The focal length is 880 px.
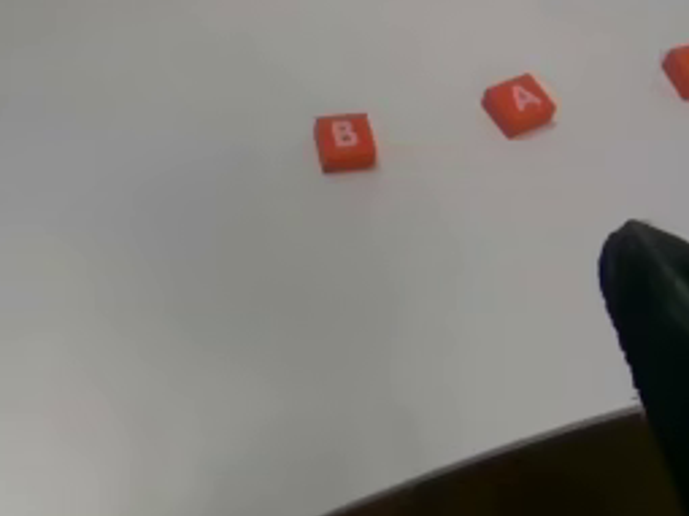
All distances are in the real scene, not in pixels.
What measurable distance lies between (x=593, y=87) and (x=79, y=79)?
1.029 feet

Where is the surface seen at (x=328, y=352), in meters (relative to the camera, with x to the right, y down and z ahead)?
(-0.010, 0.049, 0.450)

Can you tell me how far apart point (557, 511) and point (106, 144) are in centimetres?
79.8

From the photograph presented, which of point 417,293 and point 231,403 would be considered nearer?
point 231,403

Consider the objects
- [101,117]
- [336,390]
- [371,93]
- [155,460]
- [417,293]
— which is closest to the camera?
[155,460]

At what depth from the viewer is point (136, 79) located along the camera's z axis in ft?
1.72

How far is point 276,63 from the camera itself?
21.41 inches

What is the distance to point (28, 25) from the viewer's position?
1.759 ft

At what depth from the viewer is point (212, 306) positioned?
17.91 inches

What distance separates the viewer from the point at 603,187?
1.725ft

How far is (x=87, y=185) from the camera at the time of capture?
0.48 meters

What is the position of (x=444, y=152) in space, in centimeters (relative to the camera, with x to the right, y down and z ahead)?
(5.5, -6.1, 52.5)

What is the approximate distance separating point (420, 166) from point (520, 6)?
150 mm

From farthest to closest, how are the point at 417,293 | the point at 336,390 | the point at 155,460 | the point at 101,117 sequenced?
1. the point at 101,117
2. the point at 417,293
3. the point at 336,390
4. the point at 155,460

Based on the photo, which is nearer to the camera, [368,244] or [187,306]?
[187,306]

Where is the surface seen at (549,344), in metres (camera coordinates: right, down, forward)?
(0.103, 0.045, 0.470)

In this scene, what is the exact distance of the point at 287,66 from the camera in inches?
21.40

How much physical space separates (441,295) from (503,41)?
0.624 ft

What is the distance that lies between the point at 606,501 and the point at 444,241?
2.391 ft

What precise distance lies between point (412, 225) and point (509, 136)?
88 millimetres

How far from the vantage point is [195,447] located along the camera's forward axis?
0.41m

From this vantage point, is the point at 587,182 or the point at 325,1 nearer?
the point at 587,182

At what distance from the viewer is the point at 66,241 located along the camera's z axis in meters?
0.46
